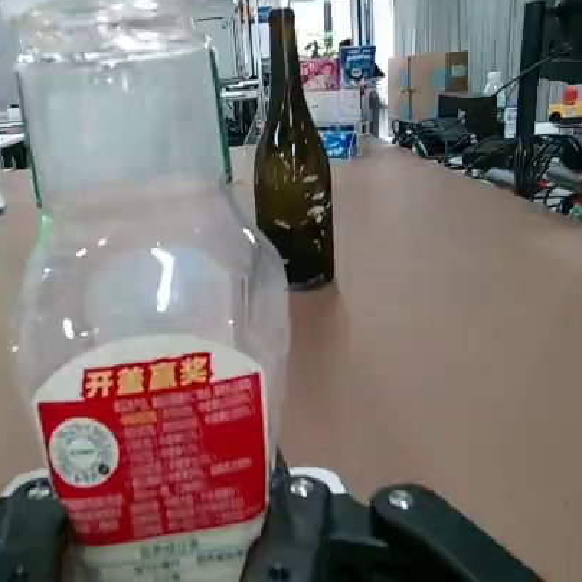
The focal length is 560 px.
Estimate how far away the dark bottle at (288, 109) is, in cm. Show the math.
Physical size ≈ 28.9 cm
Endpoints: (284, 8), (297, 289)
Size in pixels = √((297 - 284)² + (289 - 8)²) = 281 px
Depth = focal length × physical size / size in pixels = 560 × 28.9 / 281 = 57.6 cm
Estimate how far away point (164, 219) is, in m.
0.106
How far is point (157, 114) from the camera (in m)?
0.104
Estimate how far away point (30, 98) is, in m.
0.103
